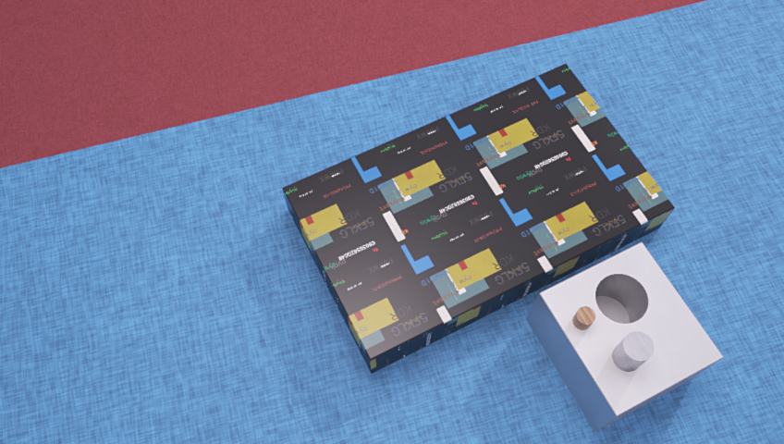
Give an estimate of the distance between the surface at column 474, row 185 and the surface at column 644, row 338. 6 inches.
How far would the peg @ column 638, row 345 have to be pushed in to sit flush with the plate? 1 inch.
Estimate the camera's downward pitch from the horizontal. 65°.
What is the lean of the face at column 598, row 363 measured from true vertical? 90°.
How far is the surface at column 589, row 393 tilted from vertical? 0°.
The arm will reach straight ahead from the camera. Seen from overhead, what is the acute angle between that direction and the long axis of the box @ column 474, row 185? 63°.
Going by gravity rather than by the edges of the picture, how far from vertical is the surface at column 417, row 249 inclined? 90°.
